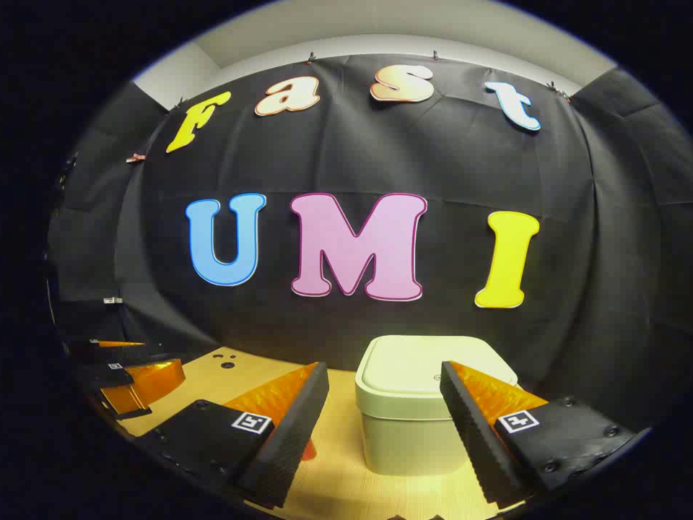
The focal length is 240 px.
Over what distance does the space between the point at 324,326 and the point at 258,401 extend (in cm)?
50.1

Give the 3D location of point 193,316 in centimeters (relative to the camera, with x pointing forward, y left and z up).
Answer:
(65.4, 54.7, -21.2)

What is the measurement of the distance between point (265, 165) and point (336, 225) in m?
0.224

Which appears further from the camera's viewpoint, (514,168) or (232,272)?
(232,272)

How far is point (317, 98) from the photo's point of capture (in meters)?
0.379

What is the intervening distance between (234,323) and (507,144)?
2.916ft

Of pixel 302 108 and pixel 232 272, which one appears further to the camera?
pixel 232 272

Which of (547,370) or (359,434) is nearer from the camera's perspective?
(359,434)

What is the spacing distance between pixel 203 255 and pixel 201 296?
16.9cm

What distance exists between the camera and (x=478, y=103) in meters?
0.323

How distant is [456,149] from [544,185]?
9.53 inches

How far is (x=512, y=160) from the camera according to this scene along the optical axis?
358 millimetres

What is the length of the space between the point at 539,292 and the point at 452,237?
0.328 metres

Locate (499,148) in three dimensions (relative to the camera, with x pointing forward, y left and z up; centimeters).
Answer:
(35.4, -30.7, 27.5)

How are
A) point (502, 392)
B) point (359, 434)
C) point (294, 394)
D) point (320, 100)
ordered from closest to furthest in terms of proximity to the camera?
point (502, 392) < point (294, 394) < point (359, 434) < point (320, 100)

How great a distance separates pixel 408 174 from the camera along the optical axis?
414 mm

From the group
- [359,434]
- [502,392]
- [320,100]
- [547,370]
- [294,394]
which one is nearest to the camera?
[502,392]

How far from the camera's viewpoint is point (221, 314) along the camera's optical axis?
0.625 meters

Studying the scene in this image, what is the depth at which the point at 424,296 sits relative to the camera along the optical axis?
50.5 cm

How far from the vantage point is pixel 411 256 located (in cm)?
48.0

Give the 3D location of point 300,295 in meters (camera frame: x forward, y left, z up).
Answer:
(0.552, 0.114, -0.097)

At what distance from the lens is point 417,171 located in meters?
0.409

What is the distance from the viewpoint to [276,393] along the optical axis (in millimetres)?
95
